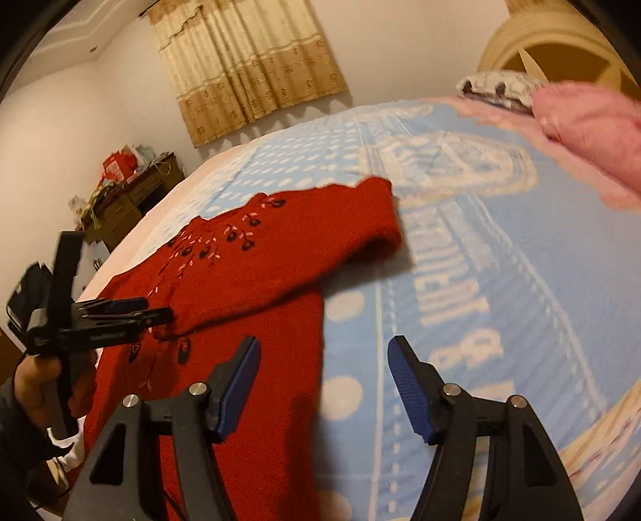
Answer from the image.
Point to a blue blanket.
column 501, row 281
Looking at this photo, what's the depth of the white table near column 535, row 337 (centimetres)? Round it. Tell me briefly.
I can't answer that: there isn't a white table in the photo.
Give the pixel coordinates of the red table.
I can't see the red table here.
